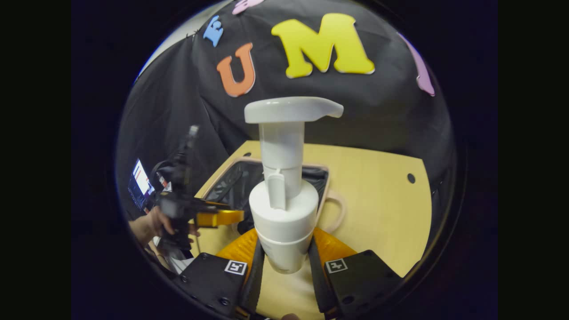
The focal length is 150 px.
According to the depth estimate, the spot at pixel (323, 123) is 57.5 centimetres from the camera.
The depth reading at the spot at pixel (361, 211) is 37.2 centimetres.
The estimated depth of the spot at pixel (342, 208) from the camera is 40.5 centimetres.
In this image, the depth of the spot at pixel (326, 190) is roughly 42.3 centimetres.
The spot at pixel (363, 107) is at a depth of 42.2 centimetres.
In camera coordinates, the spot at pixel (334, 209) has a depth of 42.8 centimetres.
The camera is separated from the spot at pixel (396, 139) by 42.1 centimetres.
